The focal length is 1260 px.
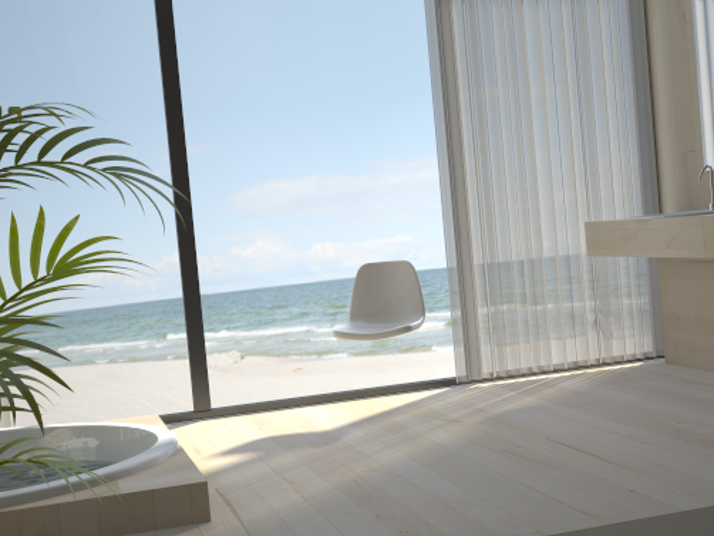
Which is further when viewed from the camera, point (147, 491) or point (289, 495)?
point (289, 495)

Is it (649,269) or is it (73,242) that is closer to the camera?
(649,269)

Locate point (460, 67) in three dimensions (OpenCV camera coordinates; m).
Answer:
(0.51, -1.00, 6.26)

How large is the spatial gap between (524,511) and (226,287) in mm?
12960

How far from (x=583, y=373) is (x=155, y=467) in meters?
2.82

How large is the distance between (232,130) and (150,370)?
321 cm

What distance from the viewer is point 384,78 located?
54.0 feet

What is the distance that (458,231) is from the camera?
6.29 metres

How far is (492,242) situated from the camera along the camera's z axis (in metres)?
6.29

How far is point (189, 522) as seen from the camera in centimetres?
388

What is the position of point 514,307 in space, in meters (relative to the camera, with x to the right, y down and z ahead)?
(0.79, 0.20, 6.30)

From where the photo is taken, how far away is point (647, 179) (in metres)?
6.51

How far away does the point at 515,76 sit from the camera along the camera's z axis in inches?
247

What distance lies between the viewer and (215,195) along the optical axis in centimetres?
1633

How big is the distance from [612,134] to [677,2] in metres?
0.74

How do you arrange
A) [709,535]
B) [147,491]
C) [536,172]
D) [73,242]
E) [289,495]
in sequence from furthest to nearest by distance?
[73,242]
[536,172]
[289,495]
[147,491]
[709,535]

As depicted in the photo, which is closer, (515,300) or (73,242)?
(515,300)

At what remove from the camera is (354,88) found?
54.0 feet

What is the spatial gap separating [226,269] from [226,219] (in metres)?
0.64

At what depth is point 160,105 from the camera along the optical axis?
16.2 m

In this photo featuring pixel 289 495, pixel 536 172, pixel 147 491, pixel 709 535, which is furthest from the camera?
pixel 536 172

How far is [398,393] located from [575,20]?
2116 millimetres

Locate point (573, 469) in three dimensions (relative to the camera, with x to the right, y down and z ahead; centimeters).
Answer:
(71, 66, 408)
